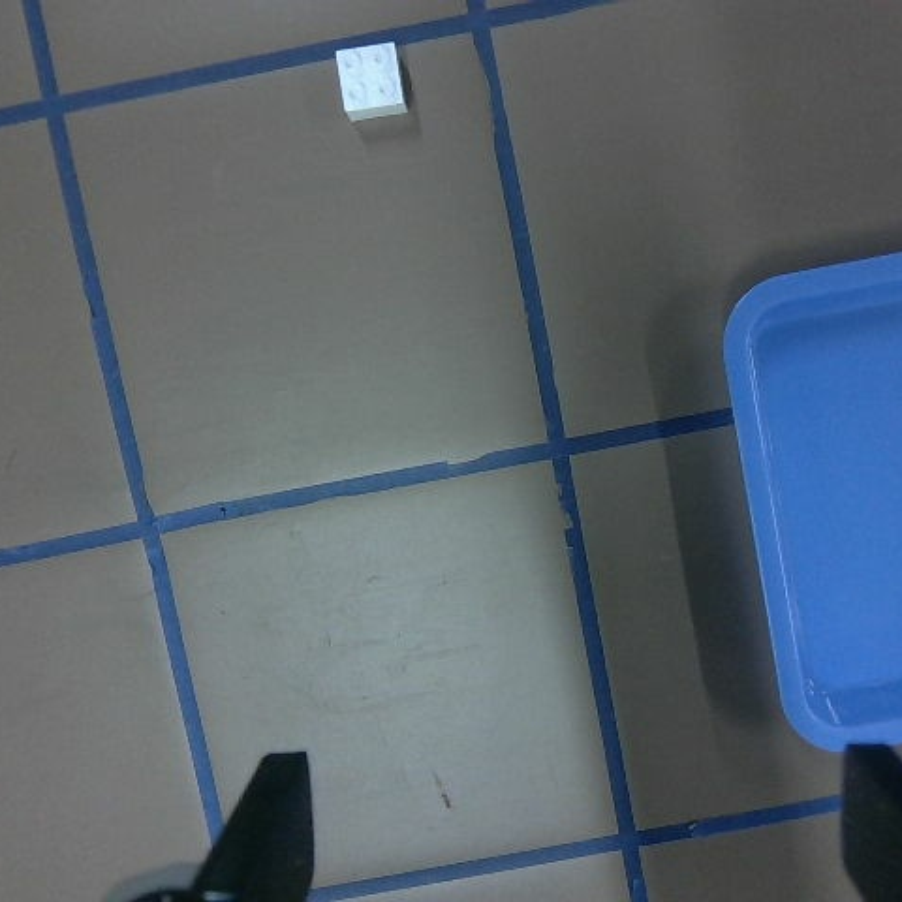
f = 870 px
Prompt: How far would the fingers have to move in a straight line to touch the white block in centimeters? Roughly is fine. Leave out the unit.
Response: 40

